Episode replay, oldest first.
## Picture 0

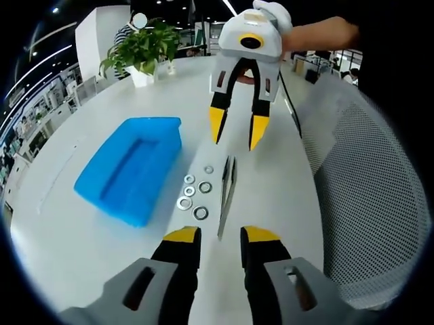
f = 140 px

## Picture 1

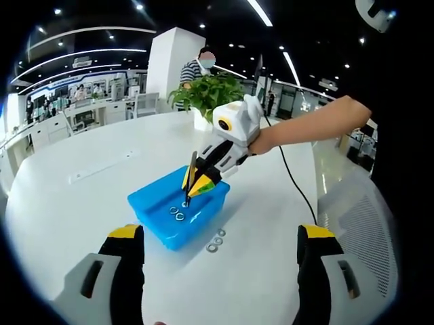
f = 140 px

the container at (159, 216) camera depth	25 cm
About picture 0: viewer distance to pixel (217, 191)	18 cm
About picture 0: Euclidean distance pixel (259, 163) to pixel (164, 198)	15 cm
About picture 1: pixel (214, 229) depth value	24 cm
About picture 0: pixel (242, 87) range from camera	46 cm
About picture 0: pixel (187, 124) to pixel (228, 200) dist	19 cm
